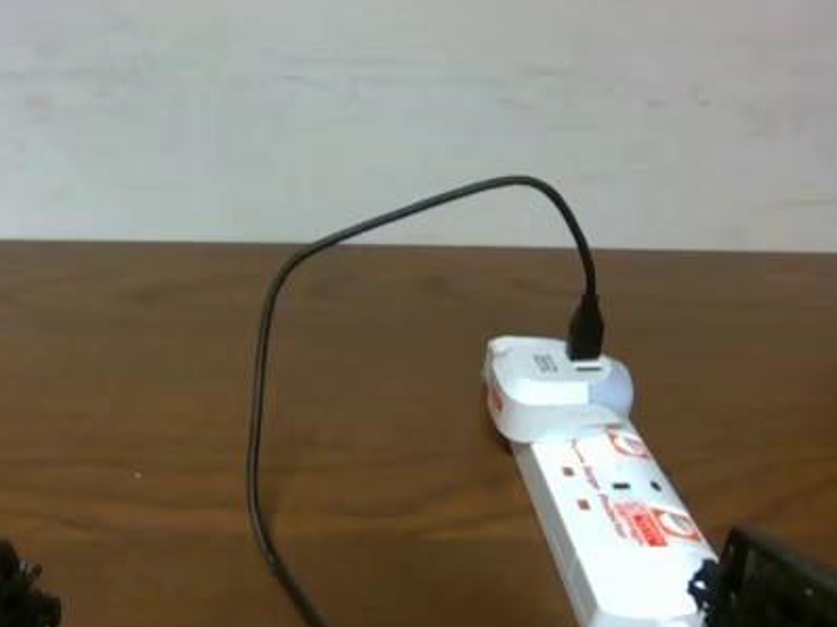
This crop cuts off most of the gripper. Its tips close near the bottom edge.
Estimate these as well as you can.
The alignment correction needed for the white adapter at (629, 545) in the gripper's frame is 11.5cm to the right and 12.3cm down.
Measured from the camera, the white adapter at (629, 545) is 28.6cm away.
